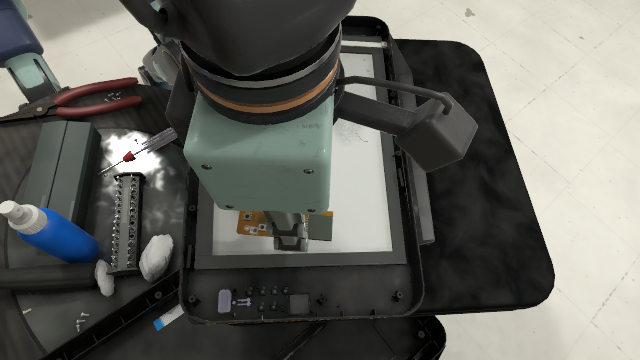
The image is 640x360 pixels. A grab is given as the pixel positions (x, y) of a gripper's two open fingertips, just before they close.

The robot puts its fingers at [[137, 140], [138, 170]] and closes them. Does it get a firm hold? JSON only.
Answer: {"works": true}

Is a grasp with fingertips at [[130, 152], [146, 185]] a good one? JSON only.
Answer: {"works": false, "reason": "blocked"}

